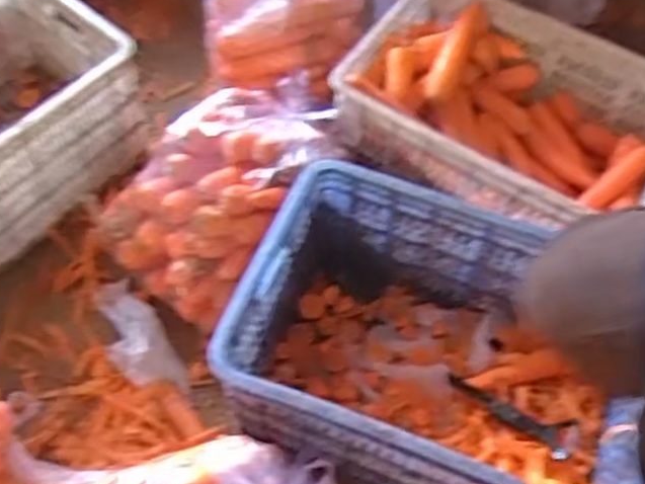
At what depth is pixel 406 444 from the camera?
95.1cm

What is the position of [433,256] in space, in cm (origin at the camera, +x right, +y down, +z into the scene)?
(18.3, 2.3, 128.4)

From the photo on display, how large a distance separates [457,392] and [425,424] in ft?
0.225

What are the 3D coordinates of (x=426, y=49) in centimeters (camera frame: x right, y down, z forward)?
(19.1, -35.3, 140.3)

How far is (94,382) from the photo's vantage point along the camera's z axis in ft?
4.174

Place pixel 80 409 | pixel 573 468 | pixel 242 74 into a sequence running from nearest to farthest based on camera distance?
pixel 573 468, pixel 80 409, pixel 242 74

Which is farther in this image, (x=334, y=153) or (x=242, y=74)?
(x=242, y=74)

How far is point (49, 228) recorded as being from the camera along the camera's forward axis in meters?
1.449

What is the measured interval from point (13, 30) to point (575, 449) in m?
1.328

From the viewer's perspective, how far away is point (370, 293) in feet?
4.487

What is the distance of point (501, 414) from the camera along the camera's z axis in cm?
119.7

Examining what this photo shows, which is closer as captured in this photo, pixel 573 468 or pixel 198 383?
pixel 573 468

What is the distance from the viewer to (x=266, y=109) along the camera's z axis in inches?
52.67

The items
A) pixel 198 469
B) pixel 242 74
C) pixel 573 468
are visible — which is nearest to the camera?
pixel 198 469

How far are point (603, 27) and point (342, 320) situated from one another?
111.7cm

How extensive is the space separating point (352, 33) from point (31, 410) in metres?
0.893

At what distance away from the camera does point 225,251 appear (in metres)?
1.249

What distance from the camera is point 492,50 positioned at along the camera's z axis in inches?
57.56

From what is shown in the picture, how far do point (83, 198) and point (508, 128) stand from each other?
80.3 centimetres

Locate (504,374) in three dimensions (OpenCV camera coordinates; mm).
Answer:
(285, 204, 1236)

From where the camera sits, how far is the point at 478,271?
123.8cm

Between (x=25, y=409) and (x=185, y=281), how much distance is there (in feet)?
1.018

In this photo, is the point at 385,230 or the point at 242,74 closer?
the point at 385,230
